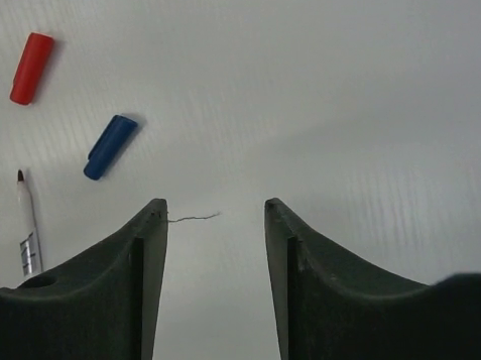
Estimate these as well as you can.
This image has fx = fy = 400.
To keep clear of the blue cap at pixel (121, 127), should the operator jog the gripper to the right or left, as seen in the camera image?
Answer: right
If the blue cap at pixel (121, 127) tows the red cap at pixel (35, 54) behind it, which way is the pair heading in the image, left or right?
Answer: right
